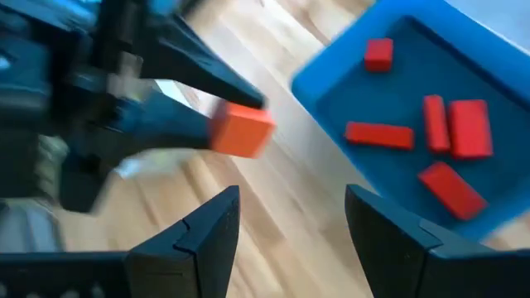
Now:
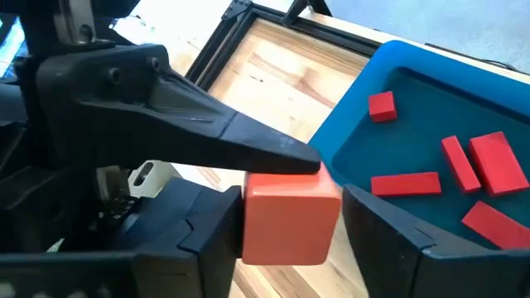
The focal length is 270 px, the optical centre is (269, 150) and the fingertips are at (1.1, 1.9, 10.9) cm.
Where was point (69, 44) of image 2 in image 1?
out of view
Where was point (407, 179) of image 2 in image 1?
[382, 128]
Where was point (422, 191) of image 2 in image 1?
[393, 144]
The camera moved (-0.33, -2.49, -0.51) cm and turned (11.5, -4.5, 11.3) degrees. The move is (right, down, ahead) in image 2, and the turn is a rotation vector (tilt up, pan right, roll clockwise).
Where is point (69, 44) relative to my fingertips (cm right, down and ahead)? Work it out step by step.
In image 1: out of view, so can't triangulate
Depth ≈ 9.2 cm
Right of the camera = (x - centre x) * depth / focal length = (69 - 269) * 9.2 / 270 = -6.8 cm
Down from the camera = (y - centre y) * depth / focal length = (44 - 150) * 9.2 / 270 = -3.6 cm
Offset = (right, down, depth) - fingertips = (-6.8, -3.6, 9.2) - (1.1, 1.9, 10.9) = (-7.9, -5.5, -1.7) cm
Between the fingers? no
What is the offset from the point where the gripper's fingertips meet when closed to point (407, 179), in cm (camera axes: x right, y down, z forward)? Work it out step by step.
In image 1: (382, 128)
Lens distortion: small
With the camera's turn undone = (382, 128) rotated by (-11.5, 4.5, -11.3) degrees = (406, 158)
Parallax in y = 158 - 179 = -21 px
Pixels from centre = 158 - 150 = 8 px
Depth = (focal length * move down - pixels from centre * move ahead) / parallax = (270 * (-2.49) - 8 * (-0.51)) / (-21) = (-672.3 - (-4.08)) / (-21) = -668.22 / (-21) = 31.8 cm
Right of the camera ≈ 16.4 cm
Down from the camera ≈ 3.5 cm
Offset = (right, down, depth) - fingertips = (16.4, 3.5, 31.8) - (1.1, 1.9, 10.9) = (15.3, 1.6, 20.9) cm
Between the fingers? no
